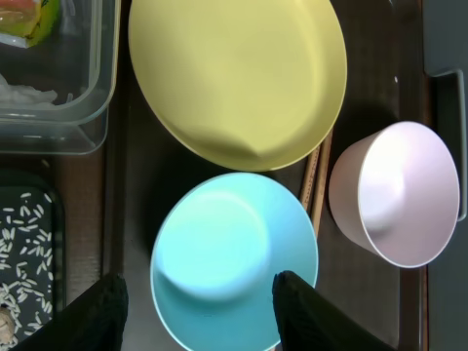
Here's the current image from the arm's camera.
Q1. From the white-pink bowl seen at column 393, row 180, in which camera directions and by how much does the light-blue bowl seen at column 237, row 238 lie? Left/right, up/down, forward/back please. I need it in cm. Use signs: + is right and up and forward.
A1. (-15.8, -4.4, -5.4)

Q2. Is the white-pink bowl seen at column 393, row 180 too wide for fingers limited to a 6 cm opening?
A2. Yes

